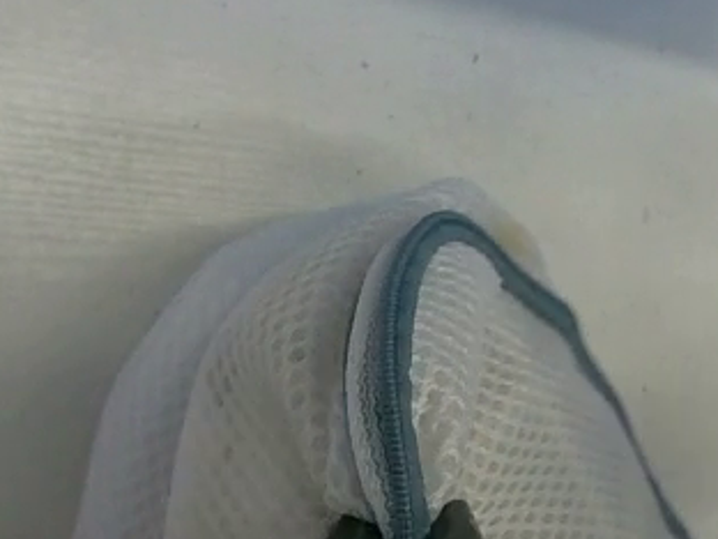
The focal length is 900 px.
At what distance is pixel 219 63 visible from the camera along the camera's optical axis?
239 millimetres

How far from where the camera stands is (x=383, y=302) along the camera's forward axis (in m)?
0.152

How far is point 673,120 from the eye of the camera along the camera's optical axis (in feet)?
1.159

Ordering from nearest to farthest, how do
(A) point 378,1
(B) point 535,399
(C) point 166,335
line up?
(B) point 535,399 → (C) point 166,335 → (A) point 378,1

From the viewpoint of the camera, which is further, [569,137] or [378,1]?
[569,137]

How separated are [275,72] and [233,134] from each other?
0.070 feet

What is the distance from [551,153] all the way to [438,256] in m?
0.158

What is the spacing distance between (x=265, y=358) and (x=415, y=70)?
0.490ft

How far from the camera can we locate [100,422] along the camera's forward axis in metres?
0.213

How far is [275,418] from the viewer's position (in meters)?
0.145

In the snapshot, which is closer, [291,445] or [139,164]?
[291,445]

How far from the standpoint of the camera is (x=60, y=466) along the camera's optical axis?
21.2cm

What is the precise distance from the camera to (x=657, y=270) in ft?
1.137

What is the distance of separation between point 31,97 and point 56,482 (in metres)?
0.086

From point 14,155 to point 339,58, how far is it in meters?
0.093

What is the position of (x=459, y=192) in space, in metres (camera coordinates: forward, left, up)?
(0.283, -0.032, 0.024)

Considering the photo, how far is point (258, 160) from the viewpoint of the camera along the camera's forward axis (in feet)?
0.802

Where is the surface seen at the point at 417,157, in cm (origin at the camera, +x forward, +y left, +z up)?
(27.6, -1.8, 3.3)

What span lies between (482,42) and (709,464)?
0.680 ft

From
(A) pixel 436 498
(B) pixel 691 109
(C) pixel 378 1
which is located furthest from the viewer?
(B) pixel 691 109

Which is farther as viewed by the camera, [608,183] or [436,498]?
[608,183]

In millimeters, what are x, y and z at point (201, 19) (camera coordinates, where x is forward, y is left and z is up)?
(237, 38, 61)

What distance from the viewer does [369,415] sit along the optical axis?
0.135 metres
